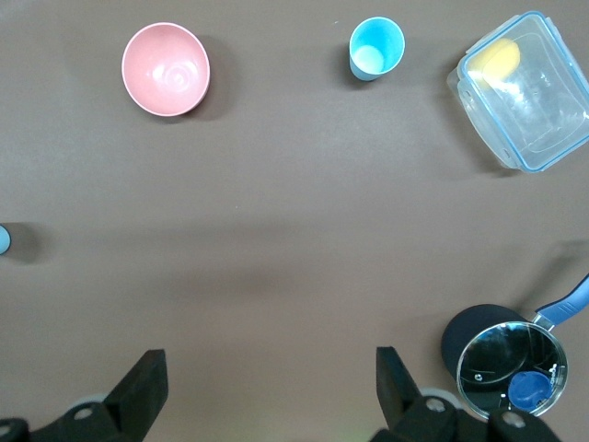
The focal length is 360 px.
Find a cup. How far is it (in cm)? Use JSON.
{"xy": [377, 40], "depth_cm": 54.8}
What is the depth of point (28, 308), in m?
0.66
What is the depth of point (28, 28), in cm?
57.5
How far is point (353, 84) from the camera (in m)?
0.57
